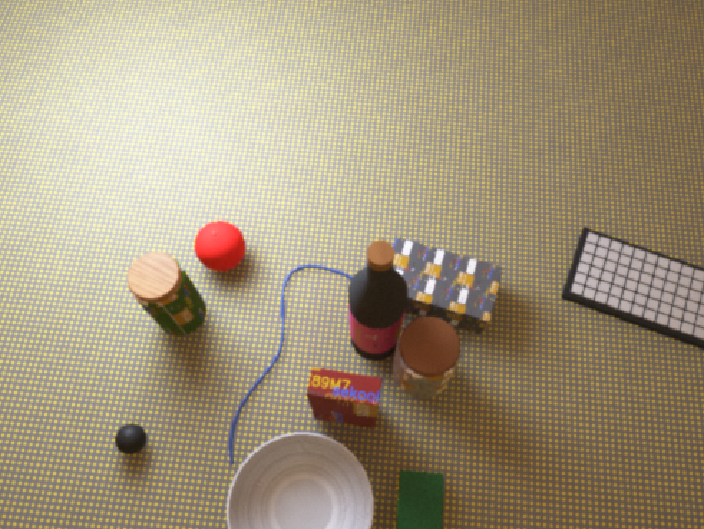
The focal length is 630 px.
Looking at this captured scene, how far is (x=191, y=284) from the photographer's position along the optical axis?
903mm

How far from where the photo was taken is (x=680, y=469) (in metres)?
0.883

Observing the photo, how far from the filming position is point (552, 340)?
96.5 cm

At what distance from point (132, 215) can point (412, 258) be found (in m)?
0.474

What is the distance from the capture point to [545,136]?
1120 mm

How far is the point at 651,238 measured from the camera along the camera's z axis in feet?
3.396

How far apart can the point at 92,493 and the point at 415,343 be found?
50.1cm

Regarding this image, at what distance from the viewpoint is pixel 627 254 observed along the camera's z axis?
39.57 inches

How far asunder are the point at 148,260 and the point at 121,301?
0.177 m

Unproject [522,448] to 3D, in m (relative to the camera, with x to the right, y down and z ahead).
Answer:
(0.245, 0.264, 0.899)

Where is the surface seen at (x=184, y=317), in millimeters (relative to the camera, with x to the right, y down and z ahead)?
(-242, 77, 915)

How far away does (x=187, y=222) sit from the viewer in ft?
3.470

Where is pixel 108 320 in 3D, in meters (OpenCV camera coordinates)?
(-0.379, 0.087, 0.988)

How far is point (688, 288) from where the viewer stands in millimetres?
983

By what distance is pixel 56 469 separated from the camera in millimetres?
895

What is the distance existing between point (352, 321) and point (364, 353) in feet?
0.311
